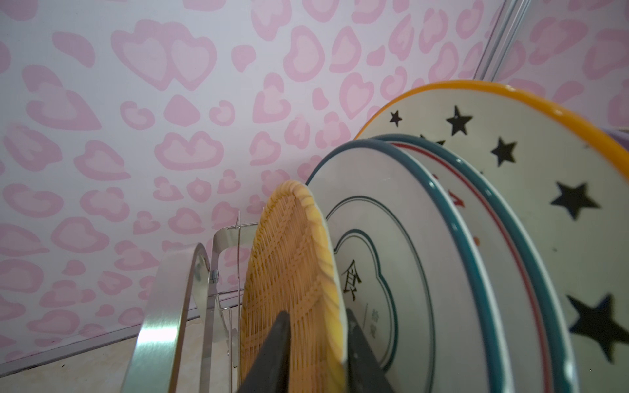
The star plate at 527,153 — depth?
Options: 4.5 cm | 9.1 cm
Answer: 9.1 cm
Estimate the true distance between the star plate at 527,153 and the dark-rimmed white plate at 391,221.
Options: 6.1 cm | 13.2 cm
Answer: 6.1 cm
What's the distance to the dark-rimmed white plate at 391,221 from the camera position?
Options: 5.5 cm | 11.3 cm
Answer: 11.3 cm
